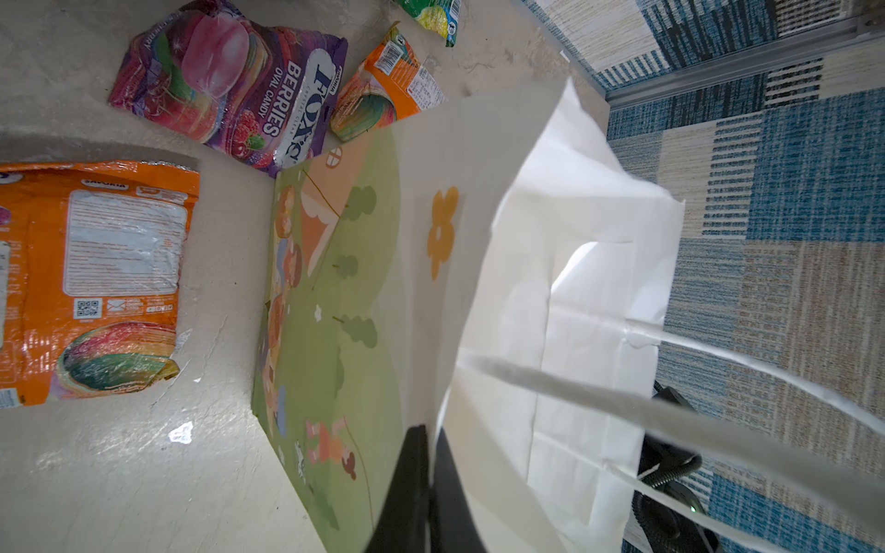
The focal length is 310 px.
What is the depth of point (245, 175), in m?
0.270
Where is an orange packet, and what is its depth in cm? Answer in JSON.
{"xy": [93, 221], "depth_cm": 19.3}
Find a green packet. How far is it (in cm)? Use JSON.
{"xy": [444, 20], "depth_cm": 35.7}
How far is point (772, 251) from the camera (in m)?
0.527
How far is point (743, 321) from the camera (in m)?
0.547
